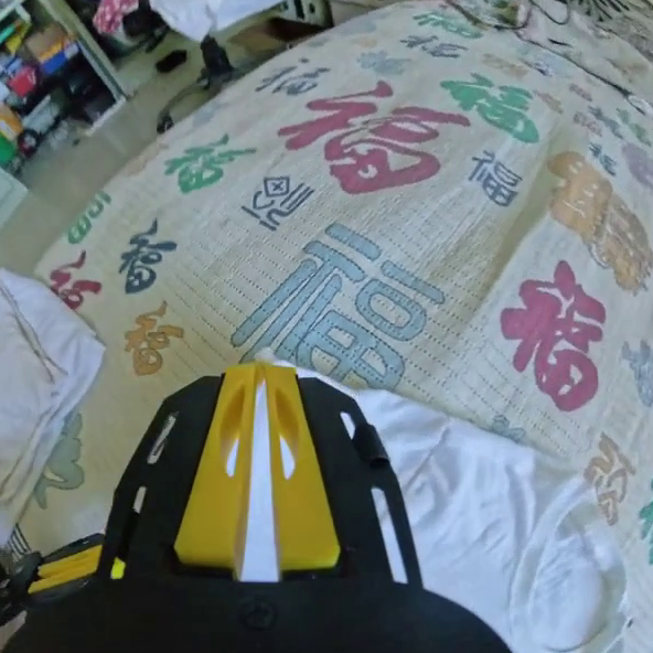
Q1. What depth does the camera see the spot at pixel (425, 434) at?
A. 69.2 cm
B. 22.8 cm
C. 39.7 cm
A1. B. 22.8 cm

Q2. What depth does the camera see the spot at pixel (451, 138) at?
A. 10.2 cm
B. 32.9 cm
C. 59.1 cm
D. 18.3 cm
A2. B. 32.9 cm

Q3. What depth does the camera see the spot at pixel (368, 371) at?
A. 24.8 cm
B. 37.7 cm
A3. A. 24.8 cm

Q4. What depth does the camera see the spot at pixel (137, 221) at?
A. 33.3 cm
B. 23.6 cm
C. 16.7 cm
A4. A. 33.3 cm

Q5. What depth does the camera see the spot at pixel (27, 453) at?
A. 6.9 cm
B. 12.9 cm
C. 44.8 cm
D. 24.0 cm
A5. D. 24.0 cm

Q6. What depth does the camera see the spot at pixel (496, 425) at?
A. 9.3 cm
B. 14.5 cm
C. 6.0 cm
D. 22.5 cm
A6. D. 22.5 cm

